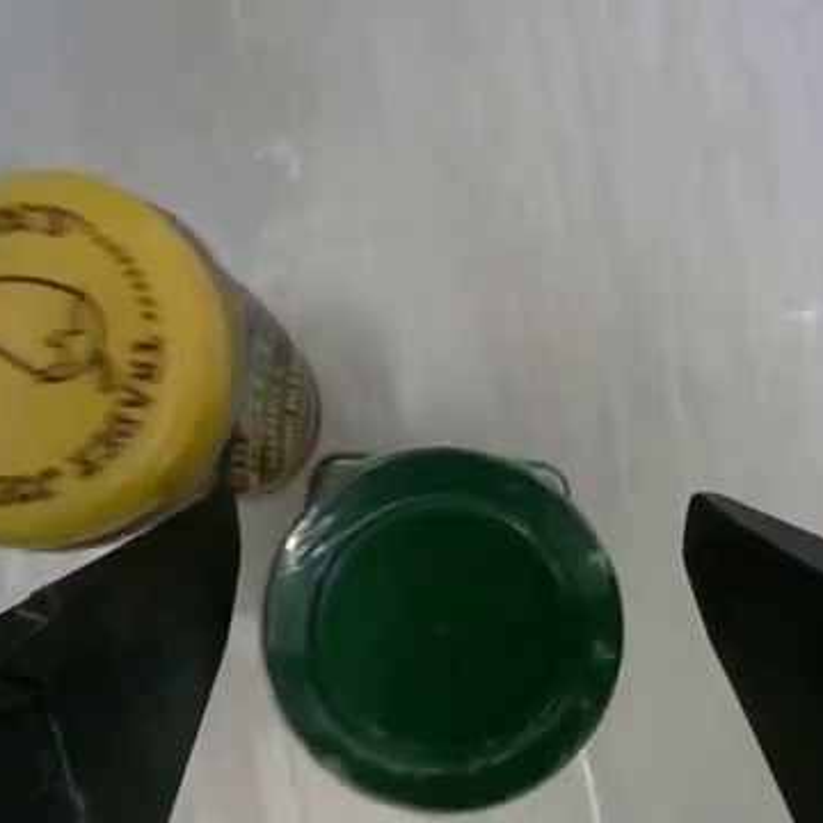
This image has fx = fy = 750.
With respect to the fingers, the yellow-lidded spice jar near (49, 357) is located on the left.
